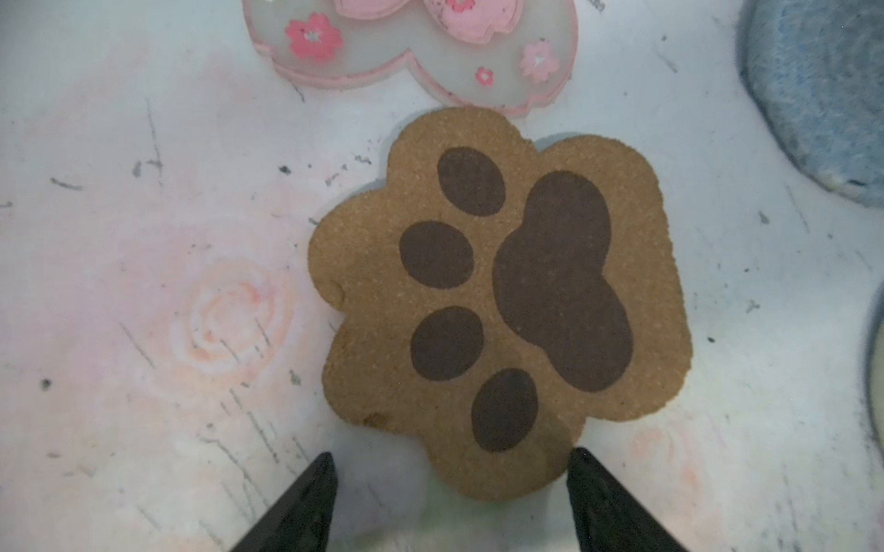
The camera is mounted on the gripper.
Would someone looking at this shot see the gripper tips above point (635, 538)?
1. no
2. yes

2

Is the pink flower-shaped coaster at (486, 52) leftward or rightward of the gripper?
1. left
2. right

2

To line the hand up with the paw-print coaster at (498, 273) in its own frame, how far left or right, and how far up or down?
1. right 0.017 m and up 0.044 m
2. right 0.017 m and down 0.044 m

1

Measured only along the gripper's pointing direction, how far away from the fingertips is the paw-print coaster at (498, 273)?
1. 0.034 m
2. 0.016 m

1

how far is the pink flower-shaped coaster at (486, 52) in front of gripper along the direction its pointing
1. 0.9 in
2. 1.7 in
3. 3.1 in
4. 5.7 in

3

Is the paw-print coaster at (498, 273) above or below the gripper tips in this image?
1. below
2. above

2

